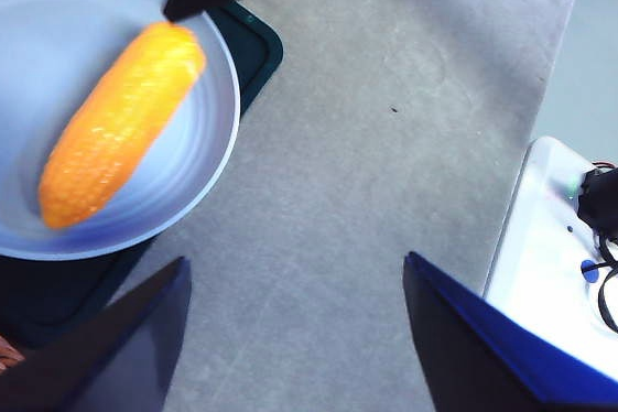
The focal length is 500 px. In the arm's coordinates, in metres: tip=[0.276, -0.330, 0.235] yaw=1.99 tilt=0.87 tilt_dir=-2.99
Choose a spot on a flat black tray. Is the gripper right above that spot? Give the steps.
Flat black tray: pixel (259, 49)
Where the gripper would land: (198, 350)
Gap right in the image ≈ 0.027 m
Gap up in the image ≈ 0.221 m
Image right, in the arm's axes = (cos(yaw), sin(yaw)) = (cos(1.99), sin(1.99)) = (-0.407, 0.913)
Image up, in the arm's axes = (-sin(yaw), cos(yaw)) = (-0.913, -0.407)
Move = gap right × image right + gap up × image up = 0.027 × (-0.407, 0.913) + 0.221 × (-0.913, -0.407) = (-0.213, -0.065) m
Goal = tip + move = (0.276, -0.330) + (-0.213, -0.065) = (0.063, -0.395) m
Length of the move = √((-0.213)² + (-0.065)²) = 0.223 m
Lined up (within 0.02 m)? 0.223 ≥ 0.02, so no
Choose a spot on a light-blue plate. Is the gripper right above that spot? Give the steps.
Light-blue plate: pixel (4, 15)
Where the gripper would land: (198, 350)
Gap right in the image ≈ -0.143 m
Gap up in the image ≈ 0.196 m
Image right, in the arm's axes = (cos(yaw), sin(yaw)) = (cos(1.99), sin(1.99)) = (-0.407, 0.913)
Image up, in the arm's axes = (-sin(yaw), cos(yaw)) = (-0.913, -0.407)
Move = gap right × image right + gap up × image up = -0.143 × (-0.407, 0.913) + 0.196 × (-0.913, -0.407) = (-0.121, -0.210) m
Goal = tip + move = (0.276, -0.330) + (-0.121, -0.210) = (0.155, -0.540) m
Length of the move = √((-0.121)² + (-0.210)²) = 0.242 m
Lined up (within 0.02 m)? 0.242 ≥ 0.02, so no
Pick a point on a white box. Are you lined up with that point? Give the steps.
White box: pixel (566, 248)
Where the gripper would land: (198, 350)
Gap right in the image ≈ 0.311 m
Gap up in the image ≈ 0.089 m
Image right, in the arm's axes = (cos(yaw), sin(yaw)) = (cos(1.99), sin(1.99)) = (-0.407, 0.913)
Image up, in the arm's axes = (-sin(yaw), cos(yaw)) = (-0.913, -0.407)
Move = gap right × image right + gap up × image up = 0.311 × (-0.407, 0.913) + 0.089 × (-0.913, -0.407) = (-0.208, 0.248) m
Goal = tip + move = (0.276, -0.330) + (-0.208, 0.248) = (0.068, -0.082) m
Length of the move = √((-0.208)² + 0.248²) = 0.324 m
Lined up (within 0.02 m)? 0.324 ≥ 0.02, so no
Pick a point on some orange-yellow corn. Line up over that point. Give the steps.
Orange-yellow corn: pixel (120, 137)
Where the gripper would land: (198, 350)
Gap right in the image ≈ -0.060 m
Gap up in the image ≈ 0.107 m
Image right, in the arm's axes = (cos(yaw), sin(yaw)) = (cos(1.99), sin(1.99)) = (-0.407, 0.913)
Image up, in the arm's axes = (-sin(yaw), cos(yaw)) = (-0.913, -0.407)
Move = gap right × image right + gap up × image up = -0.060 × (-0.407, 0.913) + 0.107 × (-0.913, -0.407) = (-0.073, -0.098) m
Goal = tip + move = (0.276, -0.330) + (-0.073, -0.098) = (0.203, -0.428) m
Length of the move = √((-0.073)² + (-0.098)²) = 0.122 m
Lined up before the move (within 0.02 m)? 0.122 ≥ 0.02, so no
